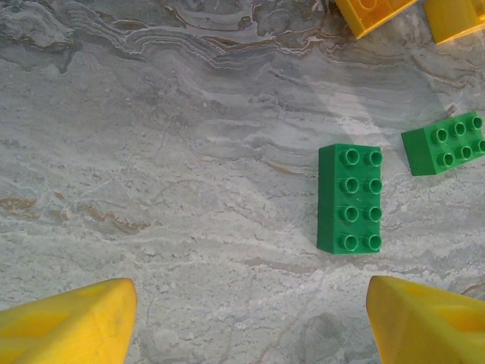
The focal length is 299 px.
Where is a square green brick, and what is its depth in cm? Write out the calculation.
Position in the image: (447, 142)
Edge pixels: (439, 122), (453, 167)
Apparent size = √((453 - 439)² + (167 - 122)²) = 47 px
True size ≈ 3.1 cm
Distance = focal length × true size / apparent size = 299 × 3.1 / 47 = 19.7 cm
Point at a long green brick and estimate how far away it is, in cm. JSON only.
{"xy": [349, 199], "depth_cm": 17.1}
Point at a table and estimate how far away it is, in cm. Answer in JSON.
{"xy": [151, 152], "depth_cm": 16.0}
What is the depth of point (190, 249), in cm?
16.4
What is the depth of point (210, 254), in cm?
16.7
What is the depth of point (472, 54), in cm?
22.6
